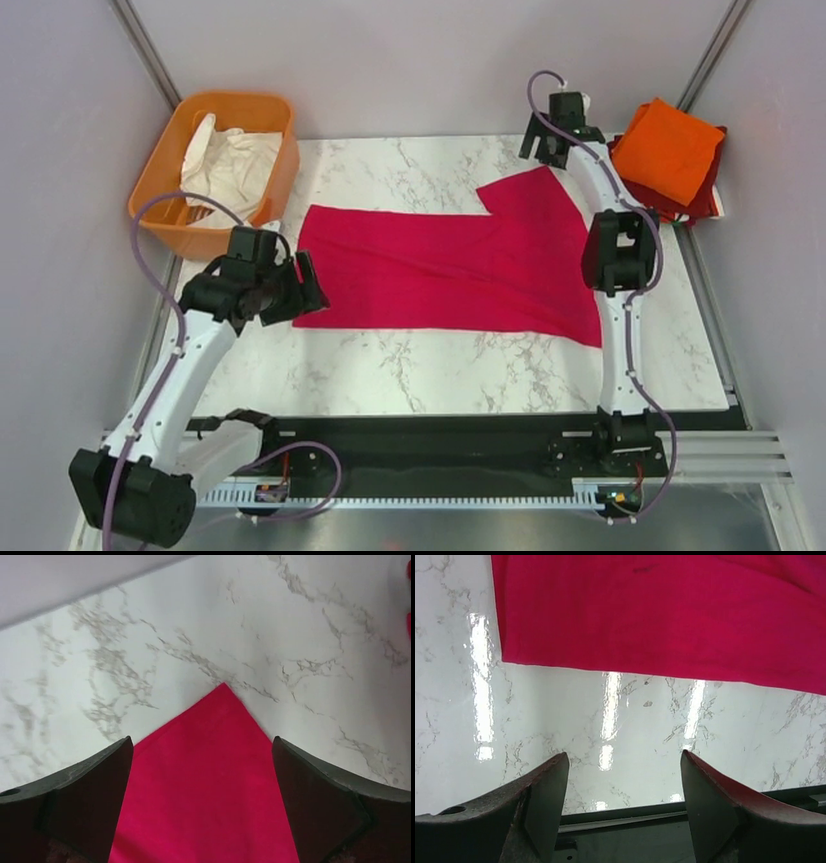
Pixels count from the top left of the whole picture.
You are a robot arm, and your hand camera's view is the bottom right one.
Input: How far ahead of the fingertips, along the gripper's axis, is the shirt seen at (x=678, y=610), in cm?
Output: 18.3 cm
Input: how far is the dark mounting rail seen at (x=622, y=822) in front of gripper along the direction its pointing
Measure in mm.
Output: 45 mm
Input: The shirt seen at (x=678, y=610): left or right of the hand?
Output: right
